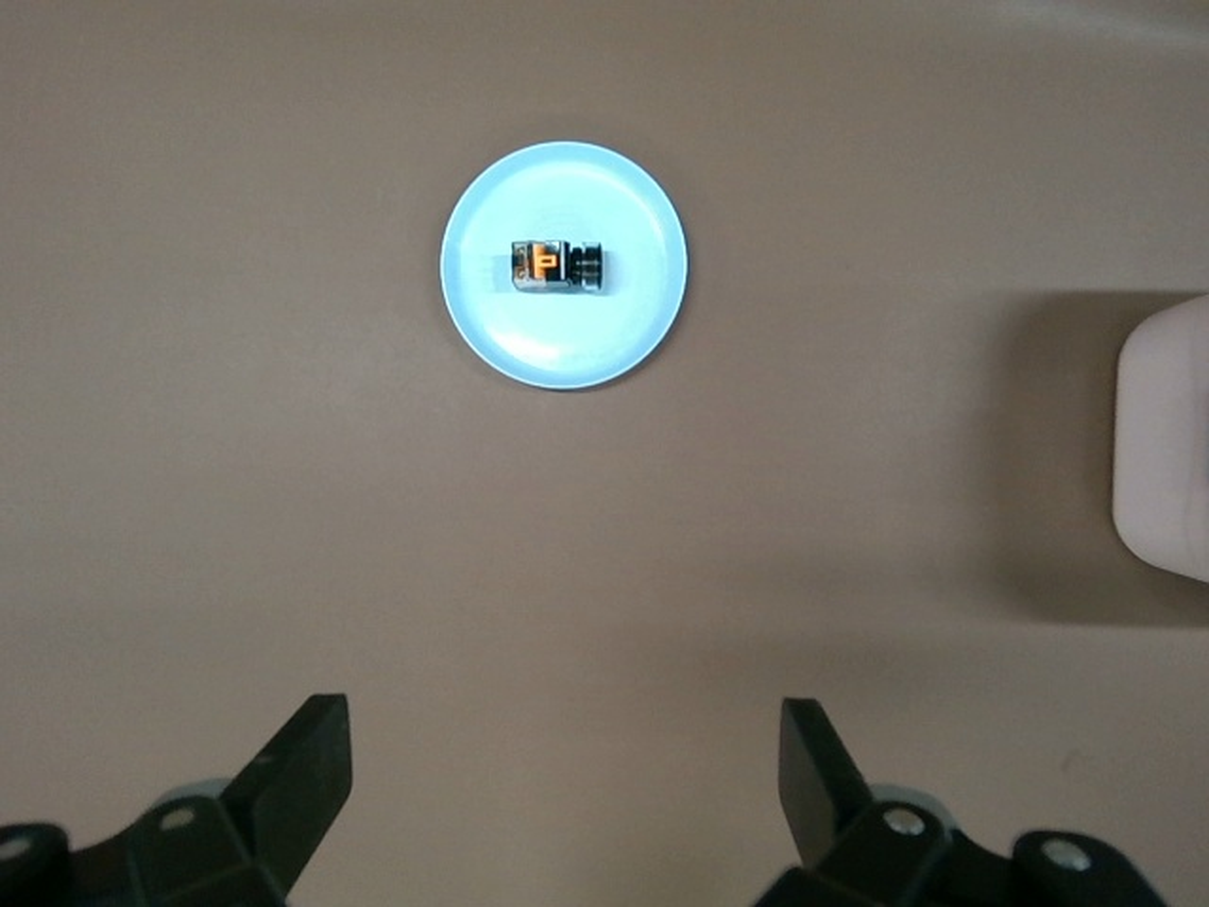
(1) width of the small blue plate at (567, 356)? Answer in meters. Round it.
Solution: 0.19 m, roughly.
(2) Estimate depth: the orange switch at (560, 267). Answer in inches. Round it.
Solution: It's roughly 21 in from the lens.
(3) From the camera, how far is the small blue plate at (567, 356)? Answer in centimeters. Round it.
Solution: Roughly 57 cm from the viewpoint.
